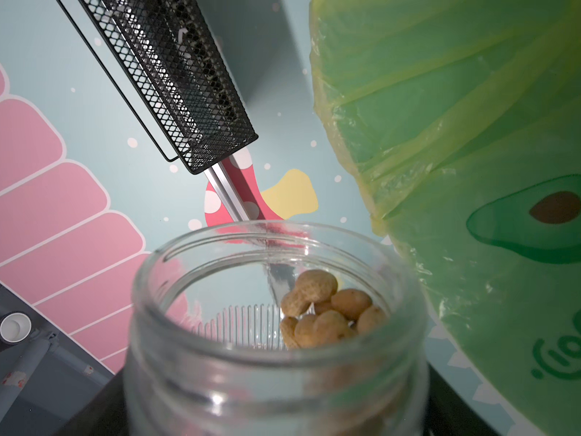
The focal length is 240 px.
Operator: How far do you reckon point (296, 45) is from point (139, 48)?
A. 9.9 inches
B. 4.2 inches
C. 2.7 inches
D. 6.4 inches
Robot: A
Operator: How far do you reckon point (66, 206) is from point (469, 221)?
A. 35.8 inches
B. 23.1 inches
Robot: B
Operator: How far do you reckon point (9, 174) is from point (269, 97)?
A. 18.2 inches
B. 6.2 inches
C. 10.6 inches
D. 3.6 inches
Robot: A
Operator: How far away from the viewer does point (469, 221) sit?
A. 5.6 inches
B. 3.5 inches
C. 2.2 inches
Robot: A
Operator: I'm trying to tell which is farther from the camera, point (234, 131) or point (9, 174).
A. point (9, 174)
B. point (234, 131)
Robot: A
Operator: Estimate depth: point (296, 45).
A. 8.3 inches
B. 14.9 inches
Robot: B
